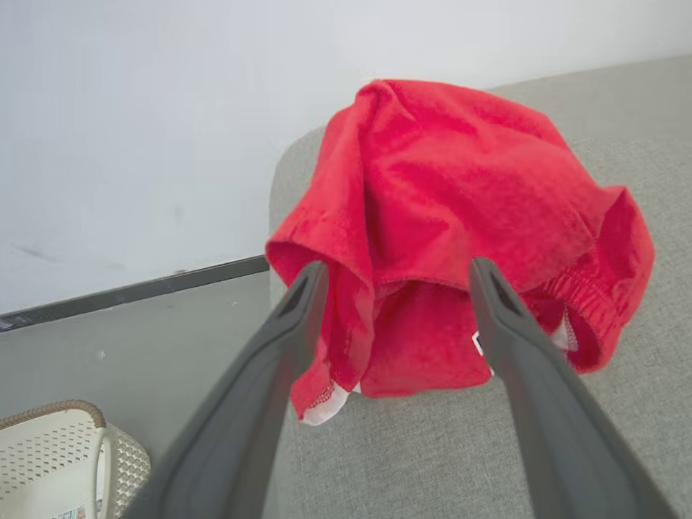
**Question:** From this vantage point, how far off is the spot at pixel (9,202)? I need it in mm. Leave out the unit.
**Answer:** 581

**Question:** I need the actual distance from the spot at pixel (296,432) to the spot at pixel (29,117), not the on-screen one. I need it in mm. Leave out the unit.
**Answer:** 548

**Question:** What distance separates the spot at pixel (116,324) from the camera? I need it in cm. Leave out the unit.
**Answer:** 67.3

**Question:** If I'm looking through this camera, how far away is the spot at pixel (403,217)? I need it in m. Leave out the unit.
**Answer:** 0.148

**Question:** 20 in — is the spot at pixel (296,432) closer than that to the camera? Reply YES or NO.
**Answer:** YES.

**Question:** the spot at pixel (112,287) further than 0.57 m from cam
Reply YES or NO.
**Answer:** YES.

